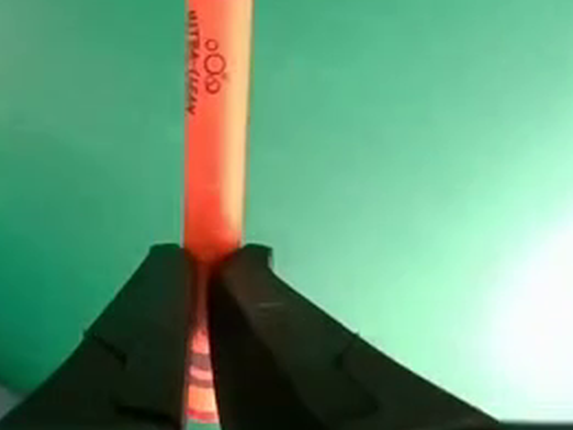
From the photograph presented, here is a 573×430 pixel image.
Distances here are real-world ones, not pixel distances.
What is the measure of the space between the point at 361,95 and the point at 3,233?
0.091 meters

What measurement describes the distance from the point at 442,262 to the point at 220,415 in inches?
4.56

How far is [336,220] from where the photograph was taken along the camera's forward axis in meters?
0.187

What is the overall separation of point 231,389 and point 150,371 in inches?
1.03

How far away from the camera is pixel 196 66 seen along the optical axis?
0.299ft

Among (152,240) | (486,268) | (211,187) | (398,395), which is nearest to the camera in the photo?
(398,395)

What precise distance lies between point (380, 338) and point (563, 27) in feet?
0.311

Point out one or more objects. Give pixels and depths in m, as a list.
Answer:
- orange-red crayon (218, 60): 0.090 m

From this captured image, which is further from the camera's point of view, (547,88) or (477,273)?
(477,273)

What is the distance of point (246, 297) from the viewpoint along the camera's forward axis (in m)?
0.088

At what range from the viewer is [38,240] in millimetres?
168

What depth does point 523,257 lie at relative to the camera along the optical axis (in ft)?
0.685

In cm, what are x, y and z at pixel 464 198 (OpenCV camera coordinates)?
(4.3, -0.5, 19.3)

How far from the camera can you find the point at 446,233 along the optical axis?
0.649 ft

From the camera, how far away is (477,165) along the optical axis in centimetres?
18.8

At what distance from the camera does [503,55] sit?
173 mm

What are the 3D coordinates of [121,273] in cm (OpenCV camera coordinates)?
(-4.2, 1.5, 18.0)

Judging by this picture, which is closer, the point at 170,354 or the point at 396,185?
the point at 170,354
